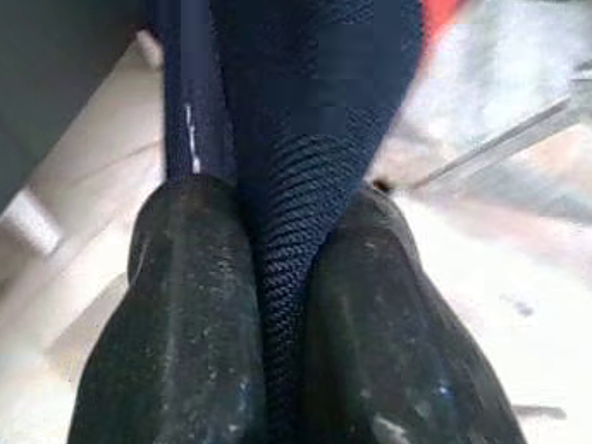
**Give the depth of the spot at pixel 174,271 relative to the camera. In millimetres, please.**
Roughly 64 millimetres.

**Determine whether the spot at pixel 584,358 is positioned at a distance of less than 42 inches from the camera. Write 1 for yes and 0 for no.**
1

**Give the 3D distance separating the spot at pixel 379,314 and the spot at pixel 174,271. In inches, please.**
Roughly 0.7 inches.

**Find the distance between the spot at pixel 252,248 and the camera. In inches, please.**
Roughly 2.8 inches.

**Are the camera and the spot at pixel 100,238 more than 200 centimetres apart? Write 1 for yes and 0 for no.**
0

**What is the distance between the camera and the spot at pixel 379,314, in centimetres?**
Roughly 6.2 centimetres.

